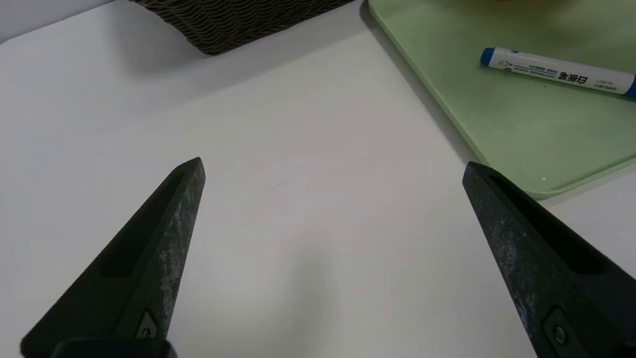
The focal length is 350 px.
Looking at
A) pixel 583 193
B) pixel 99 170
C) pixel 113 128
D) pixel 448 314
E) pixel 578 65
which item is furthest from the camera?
pixel 113 128

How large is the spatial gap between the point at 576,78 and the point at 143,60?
0.405 meters

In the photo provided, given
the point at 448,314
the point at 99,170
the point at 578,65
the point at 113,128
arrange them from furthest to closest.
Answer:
the point at 113,128 > the point at 99,170 > the point at 578,65 > the point at 448,314

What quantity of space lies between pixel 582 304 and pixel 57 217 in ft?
1.164

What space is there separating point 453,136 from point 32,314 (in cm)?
35.1

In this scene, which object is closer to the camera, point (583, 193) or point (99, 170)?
point (583, 193)

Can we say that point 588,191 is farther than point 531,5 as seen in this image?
No

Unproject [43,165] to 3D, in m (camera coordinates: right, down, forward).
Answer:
(-0.261, -0.013, 0.320)

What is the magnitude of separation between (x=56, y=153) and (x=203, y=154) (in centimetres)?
15.4

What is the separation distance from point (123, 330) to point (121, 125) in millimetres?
319

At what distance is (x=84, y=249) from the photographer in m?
0.273

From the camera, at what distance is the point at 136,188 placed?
0.967ft

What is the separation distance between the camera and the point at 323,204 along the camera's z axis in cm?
26.7

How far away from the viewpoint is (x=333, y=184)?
0.273 m

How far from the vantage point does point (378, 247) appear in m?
0.246

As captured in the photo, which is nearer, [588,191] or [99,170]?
[588,191]

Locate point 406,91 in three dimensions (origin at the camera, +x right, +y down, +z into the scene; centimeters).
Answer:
(7.7, -7.6, 30.8)

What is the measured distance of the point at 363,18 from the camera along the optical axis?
359 millimetres

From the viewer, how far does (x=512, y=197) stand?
10.4 centimetres

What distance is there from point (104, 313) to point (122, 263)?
0.014 metres

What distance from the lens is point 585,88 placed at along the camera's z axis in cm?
28.4

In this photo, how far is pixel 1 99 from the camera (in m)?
0.372

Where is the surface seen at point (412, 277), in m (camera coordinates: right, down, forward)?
(0.063, 0.066, 0.234)
